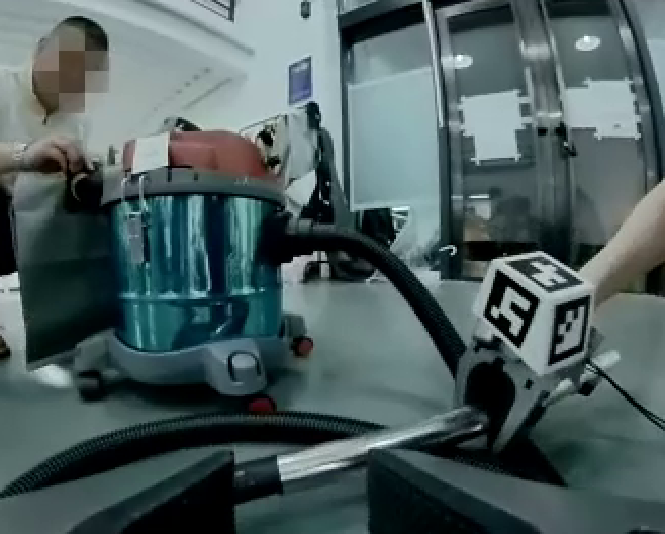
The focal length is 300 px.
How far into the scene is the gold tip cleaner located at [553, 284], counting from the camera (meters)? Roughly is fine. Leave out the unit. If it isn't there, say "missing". missing
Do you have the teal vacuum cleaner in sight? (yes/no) yes
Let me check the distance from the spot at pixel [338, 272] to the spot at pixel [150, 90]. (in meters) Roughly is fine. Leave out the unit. 3.3
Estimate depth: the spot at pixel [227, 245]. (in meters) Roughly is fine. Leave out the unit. 0.4
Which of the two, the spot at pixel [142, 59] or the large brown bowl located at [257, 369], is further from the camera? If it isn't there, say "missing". missing
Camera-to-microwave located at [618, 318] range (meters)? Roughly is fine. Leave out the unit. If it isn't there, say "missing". missing
